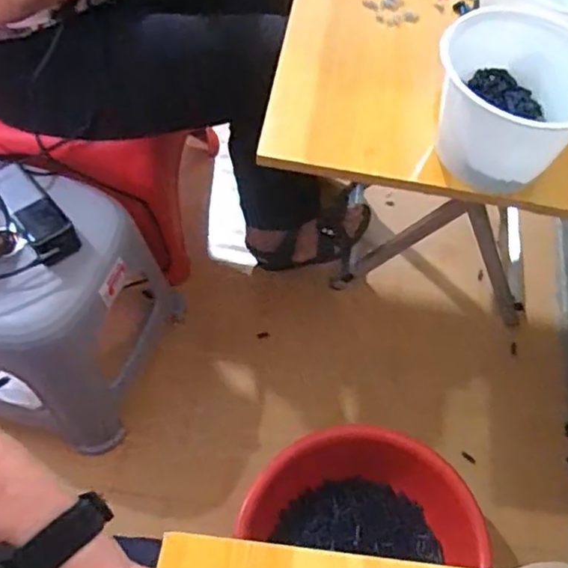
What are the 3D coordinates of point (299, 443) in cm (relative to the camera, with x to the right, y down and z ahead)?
(2.6, 24.1, 89.4)

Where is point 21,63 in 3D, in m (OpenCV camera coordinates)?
(-0.342, -0.287, 0.856)

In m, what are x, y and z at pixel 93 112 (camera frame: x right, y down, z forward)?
(-0.264, -0.240, 0.903)

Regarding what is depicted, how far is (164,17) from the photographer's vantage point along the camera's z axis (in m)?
0.85

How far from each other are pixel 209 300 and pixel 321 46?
0.53 metres

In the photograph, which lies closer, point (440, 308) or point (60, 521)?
point (60, 521)

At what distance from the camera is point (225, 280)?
46.29 inches

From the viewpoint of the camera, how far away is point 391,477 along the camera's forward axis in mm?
910

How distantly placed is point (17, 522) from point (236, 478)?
26.03 inches

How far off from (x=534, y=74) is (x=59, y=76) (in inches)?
24.26

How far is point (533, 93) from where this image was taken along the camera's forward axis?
0.67 m

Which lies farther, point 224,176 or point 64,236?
point 224,176

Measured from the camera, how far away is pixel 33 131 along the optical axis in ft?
3.05

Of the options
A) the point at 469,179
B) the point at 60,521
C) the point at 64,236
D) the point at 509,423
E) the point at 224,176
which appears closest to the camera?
the point at 60,521

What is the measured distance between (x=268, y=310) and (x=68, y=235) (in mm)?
432

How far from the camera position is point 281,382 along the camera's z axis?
42.76 inches

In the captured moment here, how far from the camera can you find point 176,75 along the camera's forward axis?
879mm

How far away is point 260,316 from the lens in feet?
3.72

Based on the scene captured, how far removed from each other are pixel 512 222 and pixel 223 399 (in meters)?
0.64

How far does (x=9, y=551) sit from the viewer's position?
1.056ft

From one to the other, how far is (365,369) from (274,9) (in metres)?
0.61

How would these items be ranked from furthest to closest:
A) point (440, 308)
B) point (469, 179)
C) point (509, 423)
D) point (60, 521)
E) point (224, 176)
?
point (224, 176) → point (440, 308) → point (509, 423) → point (469, 179) → point (60, 521)
